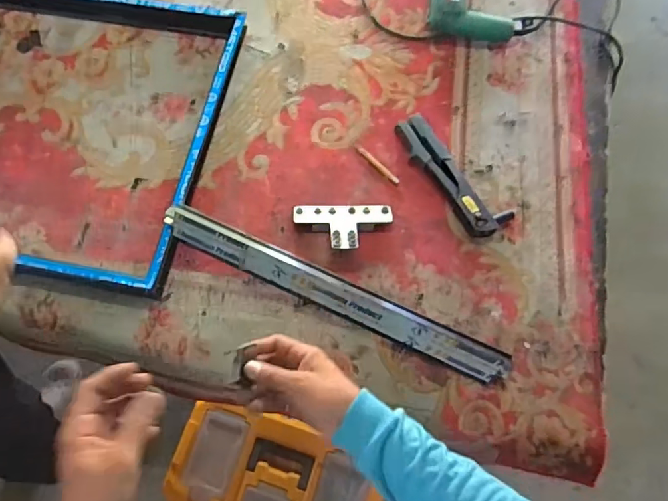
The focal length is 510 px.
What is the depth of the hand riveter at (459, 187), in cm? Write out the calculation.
Edge pixels: (396, 124), (499, 230)
True span ≈ 24.5 cm
Span in the image = √((499 - 396)² + (230 - 124)²) = 148 px
Distance from the camera = focal length × true span / span in the image = 510 × 24.5 / 148 = 84.4 cm
